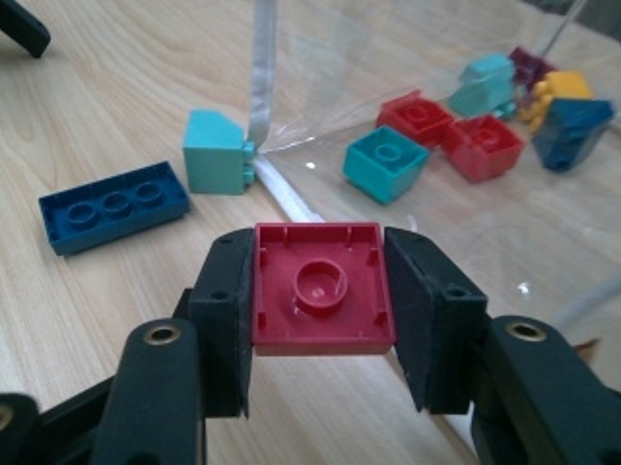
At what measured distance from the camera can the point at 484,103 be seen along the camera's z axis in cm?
27.8

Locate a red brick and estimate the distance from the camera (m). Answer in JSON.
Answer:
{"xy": [321, 287], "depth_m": 0.097}

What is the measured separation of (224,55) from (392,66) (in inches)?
5.14

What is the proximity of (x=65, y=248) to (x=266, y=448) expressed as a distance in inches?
4.77

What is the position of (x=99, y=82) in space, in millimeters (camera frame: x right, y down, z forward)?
(-146, -104, 283)

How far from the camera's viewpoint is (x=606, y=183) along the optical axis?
10.31 inches

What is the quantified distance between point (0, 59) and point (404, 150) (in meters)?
0.292

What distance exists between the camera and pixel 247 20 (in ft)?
1.193

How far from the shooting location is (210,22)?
0.356 metres

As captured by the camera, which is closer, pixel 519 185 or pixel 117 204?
pixel 117 204

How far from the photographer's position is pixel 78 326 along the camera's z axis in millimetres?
167

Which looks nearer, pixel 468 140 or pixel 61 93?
pixel 468 140

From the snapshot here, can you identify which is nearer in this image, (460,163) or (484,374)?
(484,374)

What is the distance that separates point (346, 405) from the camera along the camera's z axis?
159 mm

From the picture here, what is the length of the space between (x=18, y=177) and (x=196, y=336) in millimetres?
210

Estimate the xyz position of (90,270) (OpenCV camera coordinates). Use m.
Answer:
(-0.100, 0.017, 0.184)

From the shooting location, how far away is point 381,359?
6.79 inches

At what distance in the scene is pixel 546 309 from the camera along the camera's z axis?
19.7 centimetres
